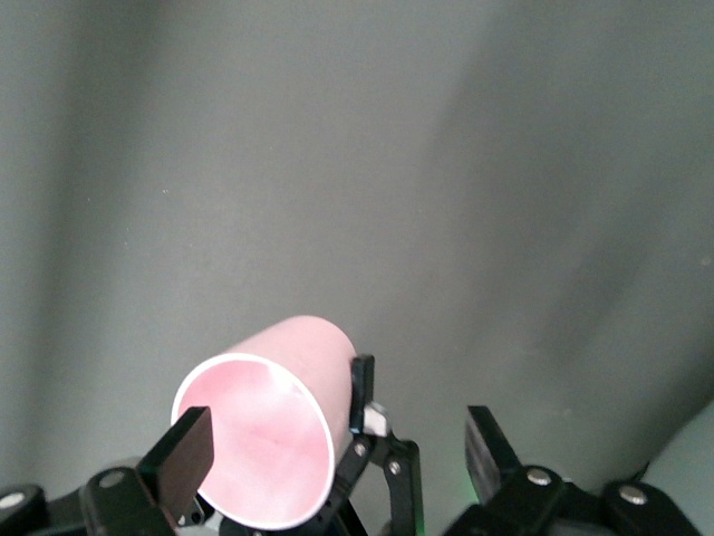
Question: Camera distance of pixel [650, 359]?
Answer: 0.706m

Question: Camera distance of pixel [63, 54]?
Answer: 0.528m

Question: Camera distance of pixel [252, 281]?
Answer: 0.650m

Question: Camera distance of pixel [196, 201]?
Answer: 0.602m

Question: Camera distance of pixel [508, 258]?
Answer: 0.638m

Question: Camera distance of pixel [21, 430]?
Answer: 0.762m

